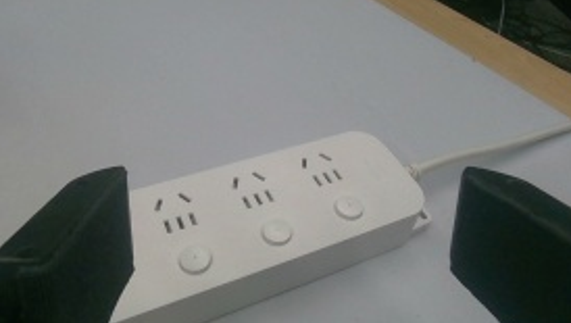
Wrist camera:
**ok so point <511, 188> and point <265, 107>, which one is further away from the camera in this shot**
point <265, 107>

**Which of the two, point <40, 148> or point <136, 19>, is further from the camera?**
point <136, 19>

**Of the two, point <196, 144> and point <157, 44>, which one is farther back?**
point <157, 44>

